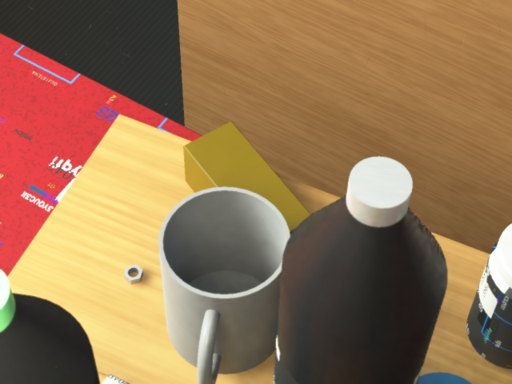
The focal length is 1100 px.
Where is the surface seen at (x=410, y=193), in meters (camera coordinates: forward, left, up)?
(0.517, -0.072, -0.001)

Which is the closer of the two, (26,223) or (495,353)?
(495,353)

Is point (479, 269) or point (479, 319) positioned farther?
point (479, 269)

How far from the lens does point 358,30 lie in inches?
46.65

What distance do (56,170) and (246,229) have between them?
7.83 inches

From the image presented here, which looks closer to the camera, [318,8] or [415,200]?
[318,8]

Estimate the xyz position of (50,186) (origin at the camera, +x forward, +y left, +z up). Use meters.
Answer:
(0.899, 0.168, 0.005)

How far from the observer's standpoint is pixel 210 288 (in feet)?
2.753

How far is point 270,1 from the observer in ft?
4.037

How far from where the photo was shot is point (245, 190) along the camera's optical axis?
29.96 inches

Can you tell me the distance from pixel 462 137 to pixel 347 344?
0.692 meters

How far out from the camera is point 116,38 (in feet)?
6.984

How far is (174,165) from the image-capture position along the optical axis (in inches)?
35.85

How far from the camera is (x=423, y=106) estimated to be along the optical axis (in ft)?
3.990

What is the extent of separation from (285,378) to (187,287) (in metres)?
0.104

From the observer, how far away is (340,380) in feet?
1.963

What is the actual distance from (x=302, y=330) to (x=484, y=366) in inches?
10.84
